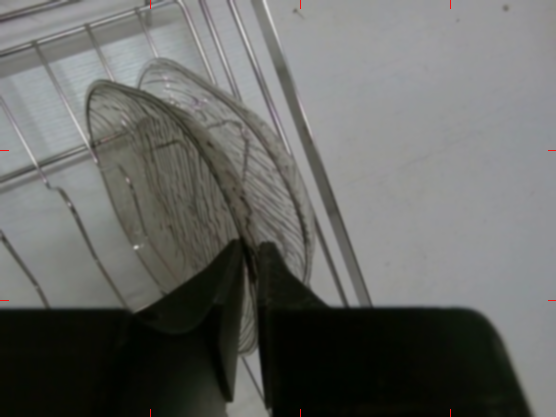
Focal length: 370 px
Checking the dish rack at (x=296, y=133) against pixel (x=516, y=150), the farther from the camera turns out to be pixel (x=516, y=150).
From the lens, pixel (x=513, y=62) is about 353mm away.
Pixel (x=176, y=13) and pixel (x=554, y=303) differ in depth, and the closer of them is pixel (x=176, y=13).
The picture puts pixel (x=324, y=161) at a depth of 303mm.
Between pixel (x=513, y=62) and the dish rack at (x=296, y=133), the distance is 231mm.
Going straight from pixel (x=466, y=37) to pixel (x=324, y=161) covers 174mm.
